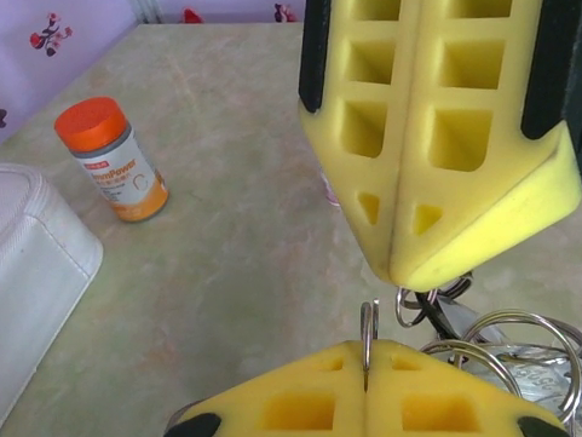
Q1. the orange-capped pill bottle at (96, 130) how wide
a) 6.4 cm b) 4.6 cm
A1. b

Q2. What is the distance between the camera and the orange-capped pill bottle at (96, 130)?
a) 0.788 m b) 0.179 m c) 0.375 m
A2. c

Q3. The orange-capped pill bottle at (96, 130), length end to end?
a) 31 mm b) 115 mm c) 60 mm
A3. b

